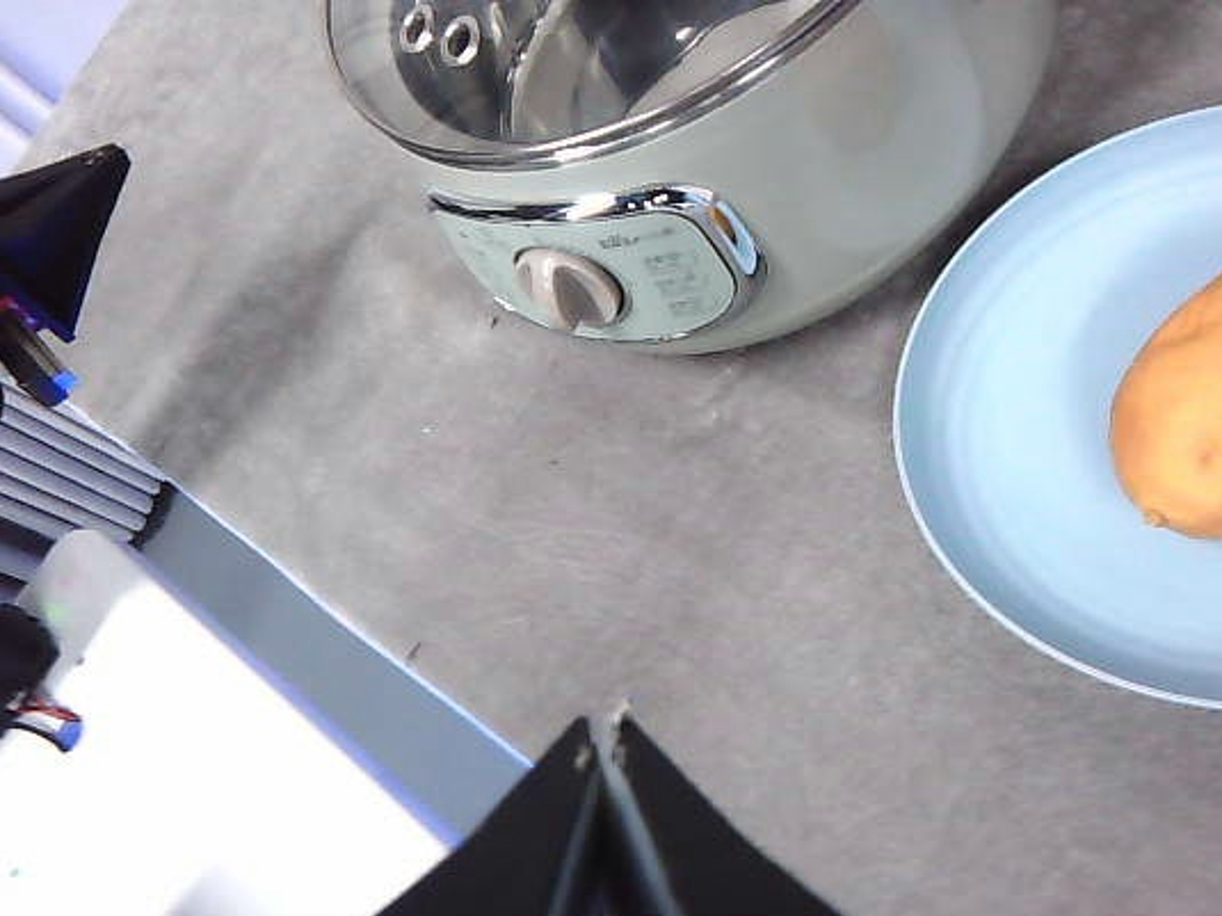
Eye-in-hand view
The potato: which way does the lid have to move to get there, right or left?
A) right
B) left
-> A
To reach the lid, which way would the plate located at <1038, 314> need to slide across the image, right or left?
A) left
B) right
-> A
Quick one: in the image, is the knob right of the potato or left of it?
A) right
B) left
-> B
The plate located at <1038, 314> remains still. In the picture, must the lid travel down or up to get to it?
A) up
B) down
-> B
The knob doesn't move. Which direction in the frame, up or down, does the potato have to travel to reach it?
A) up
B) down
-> A
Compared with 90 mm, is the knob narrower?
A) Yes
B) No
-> A
